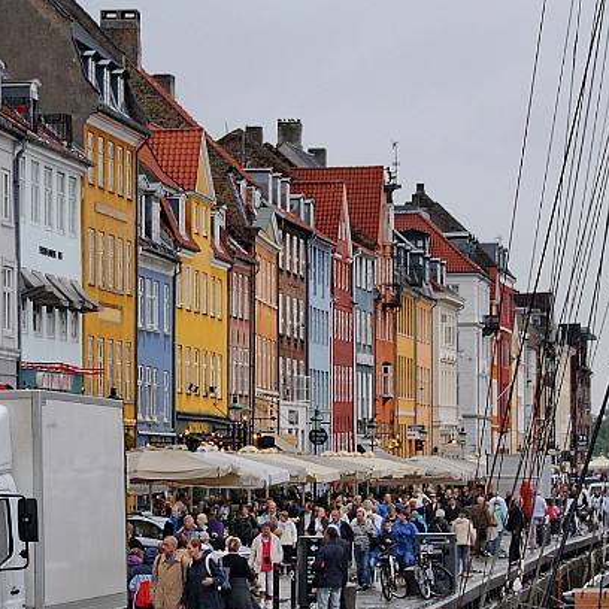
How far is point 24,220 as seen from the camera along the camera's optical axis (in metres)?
73.2

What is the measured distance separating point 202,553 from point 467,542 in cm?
2150

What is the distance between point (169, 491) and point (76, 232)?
1209cm

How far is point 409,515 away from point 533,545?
54.2 feet

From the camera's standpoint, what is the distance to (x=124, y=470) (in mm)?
30312

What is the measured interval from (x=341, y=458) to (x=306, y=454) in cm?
395

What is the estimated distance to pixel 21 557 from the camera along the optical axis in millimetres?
25456

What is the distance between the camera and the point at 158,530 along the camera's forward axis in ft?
158

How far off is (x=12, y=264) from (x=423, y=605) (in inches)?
1064

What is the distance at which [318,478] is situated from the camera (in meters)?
63.8

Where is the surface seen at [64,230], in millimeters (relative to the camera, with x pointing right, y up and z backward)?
(-7307, 2252, -77541)

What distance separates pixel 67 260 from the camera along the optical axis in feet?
255

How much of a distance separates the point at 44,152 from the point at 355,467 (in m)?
13.1

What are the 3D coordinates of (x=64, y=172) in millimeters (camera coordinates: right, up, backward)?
(-7319, 4034, -77709)

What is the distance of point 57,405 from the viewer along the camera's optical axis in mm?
27038

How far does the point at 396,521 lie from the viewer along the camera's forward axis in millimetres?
54646

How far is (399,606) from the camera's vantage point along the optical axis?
47.1 meters

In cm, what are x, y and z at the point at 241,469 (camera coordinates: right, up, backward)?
(-129, -335, -5144)
